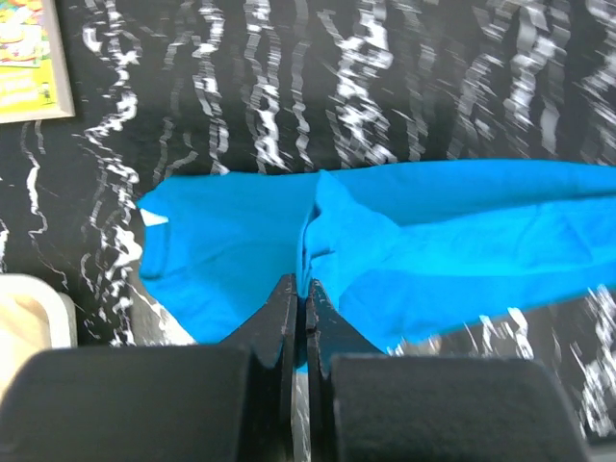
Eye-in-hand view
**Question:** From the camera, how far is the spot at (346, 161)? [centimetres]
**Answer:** 43.6

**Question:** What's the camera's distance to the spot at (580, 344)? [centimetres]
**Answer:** 50.2

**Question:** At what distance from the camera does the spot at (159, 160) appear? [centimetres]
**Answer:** 40.5

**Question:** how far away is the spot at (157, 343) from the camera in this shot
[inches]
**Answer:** 16.4

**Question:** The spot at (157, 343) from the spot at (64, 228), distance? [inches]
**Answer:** 6.2

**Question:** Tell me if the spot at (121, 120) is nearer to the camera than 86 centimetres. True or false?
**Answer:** True.

